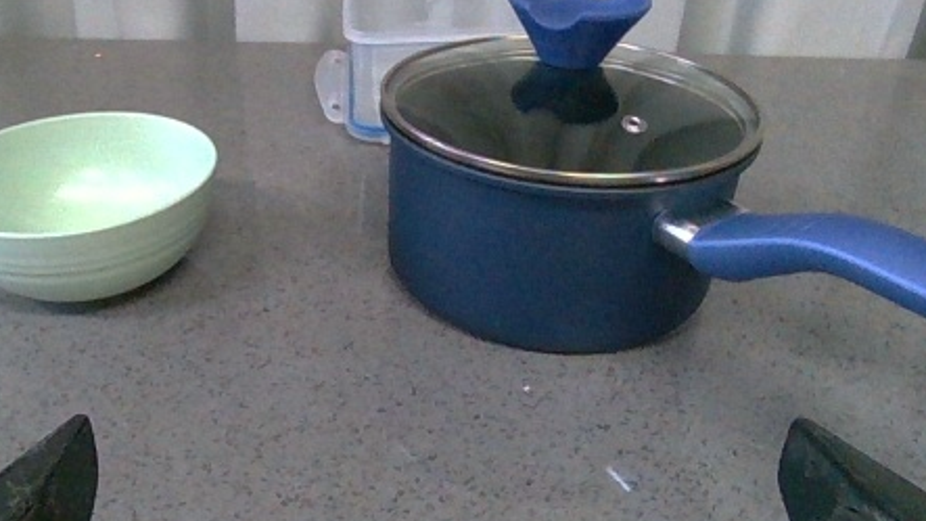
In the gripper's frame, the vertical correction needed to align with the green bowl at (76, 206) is 13.6 cm down.
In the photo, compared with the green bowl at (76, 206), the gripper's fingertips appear lower.
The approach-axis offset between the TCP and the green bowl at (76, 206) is 33.0 cm.
